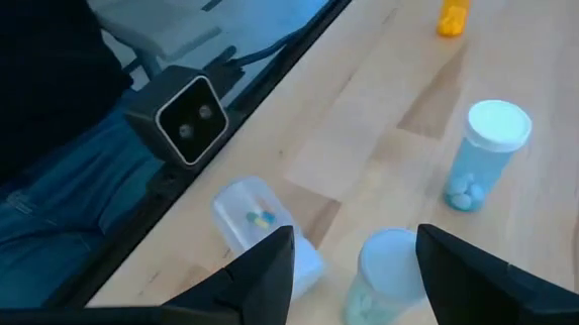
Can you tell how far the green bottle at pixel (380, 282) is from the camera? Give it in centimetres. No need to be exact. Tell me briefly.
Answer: It's 11 centimeters away.
